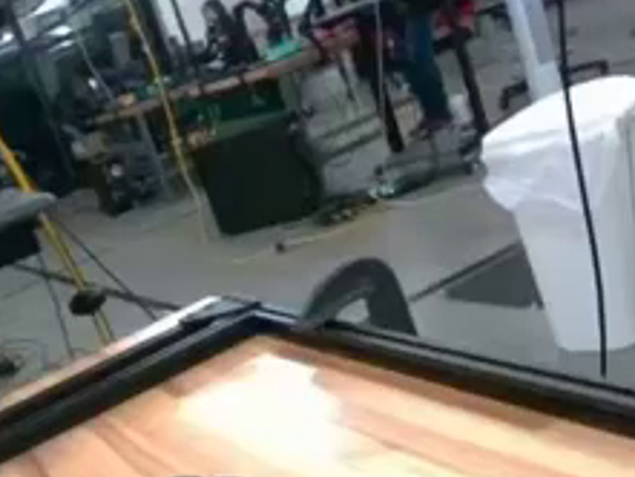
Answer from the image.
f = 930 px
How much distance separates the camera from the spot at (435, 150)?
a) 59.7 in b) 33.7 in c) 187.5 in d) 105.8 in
c
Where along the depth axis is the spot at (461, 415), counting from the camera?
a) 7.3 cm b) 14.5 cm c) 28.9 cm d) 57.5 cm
d
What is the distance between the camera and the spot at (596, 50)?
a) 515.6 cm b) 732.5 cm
a
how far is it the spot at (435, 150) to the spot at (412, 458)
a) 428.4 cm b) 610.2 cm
a
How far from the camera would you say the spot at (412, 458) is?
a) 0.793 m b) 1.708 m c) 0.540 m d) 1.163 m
c
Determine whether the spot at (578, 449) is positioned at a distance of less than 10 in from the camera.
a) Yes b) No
b
